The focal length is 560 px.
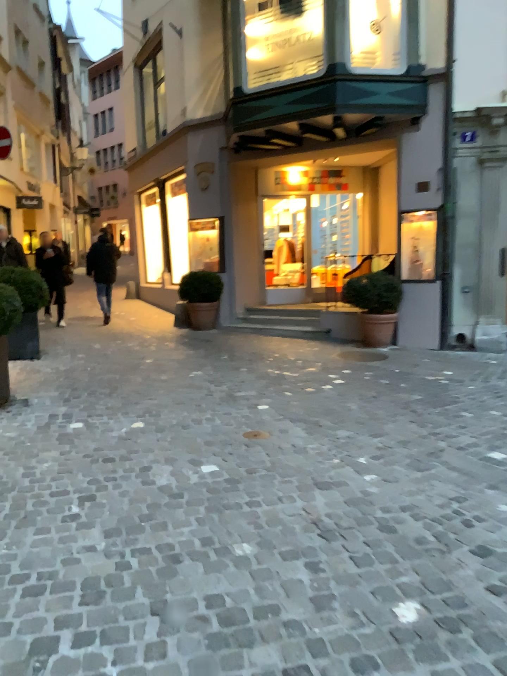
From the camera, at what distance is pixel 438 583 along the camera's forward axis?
222 cm

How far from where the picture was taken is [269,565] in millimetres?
2352

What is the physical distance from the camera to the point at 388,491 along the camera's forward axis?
3.08 meters

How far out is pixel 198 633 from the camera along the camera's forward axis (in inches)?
76.1

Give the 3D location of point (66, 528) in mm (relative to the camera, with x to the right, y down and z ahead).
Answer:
(-879, 932, 2658)

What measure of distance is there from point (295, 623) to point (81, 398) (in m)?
3.47

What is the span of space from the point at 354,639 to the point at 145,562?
36.4 inches

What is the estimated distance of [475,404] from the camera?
15.7ft

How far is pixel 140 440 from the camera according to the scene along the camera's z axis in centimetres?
390

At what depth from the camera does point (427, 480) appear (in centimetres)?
322

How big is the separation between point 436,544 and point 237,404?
2.57 metres

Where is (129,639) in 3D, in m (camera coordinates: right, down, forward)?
(-0.42, 1.04, 1.90)

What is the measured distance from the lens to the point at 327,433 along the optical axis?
4.11 meters

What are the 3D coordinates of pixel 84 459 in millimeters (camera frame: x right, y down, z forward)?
(-1057, 812, 3547)

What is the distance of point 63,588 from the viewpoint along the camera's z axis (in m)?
2.19

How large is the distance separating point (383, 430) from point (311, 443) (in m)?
0.62

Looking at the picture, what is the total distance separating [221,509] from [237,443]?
40.4 inches
